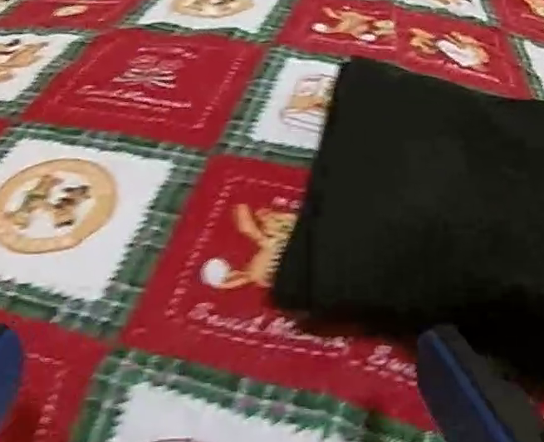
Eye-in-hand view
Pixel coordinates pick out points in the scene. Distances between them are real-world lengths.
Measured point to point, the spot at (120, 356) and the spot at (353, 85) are 157 mm apart.
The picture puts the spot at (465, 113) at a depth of 214 mm.
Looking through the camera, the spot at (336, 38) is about 303 mm away.
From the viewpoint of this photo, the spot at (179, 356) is 156 mm away.
